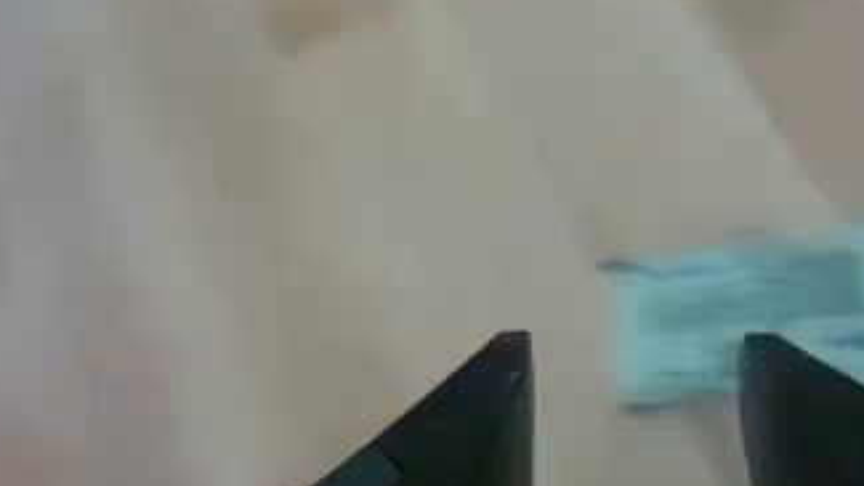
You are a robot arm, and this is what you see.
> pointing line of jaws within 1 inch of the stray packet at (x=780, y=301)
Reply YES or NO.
NO.
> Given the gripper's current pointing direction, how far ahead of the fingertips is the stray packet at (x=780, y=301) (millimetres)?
54 millimetres.
